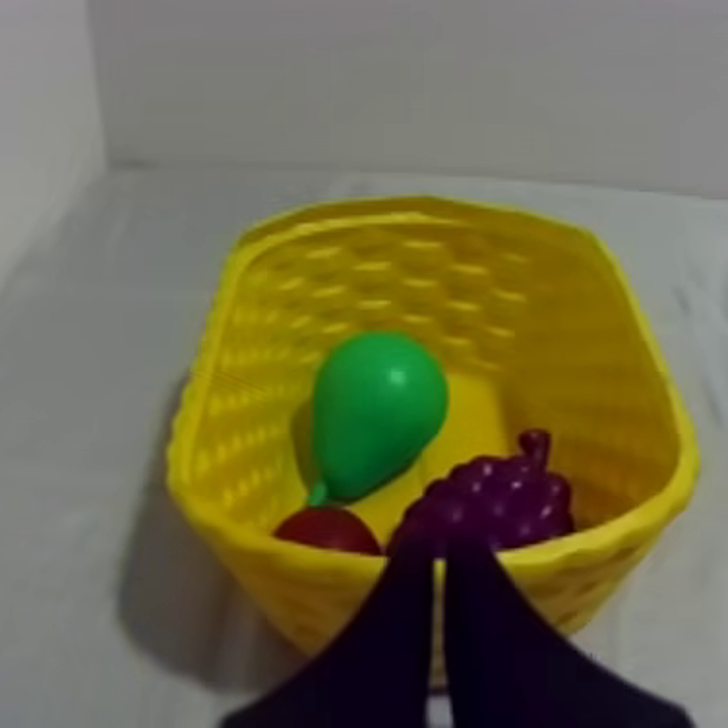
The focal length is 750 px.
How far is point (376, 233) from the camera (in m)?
0.386
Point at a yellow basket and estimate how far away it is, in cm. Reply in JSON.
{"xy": [486, 279], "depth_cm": 40.1}
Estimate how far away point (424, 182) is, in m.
0.673
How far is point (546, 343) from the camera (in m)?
0.392
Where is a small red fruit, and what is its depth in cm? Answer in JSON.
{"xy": [324, 527], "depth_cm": 29.1}
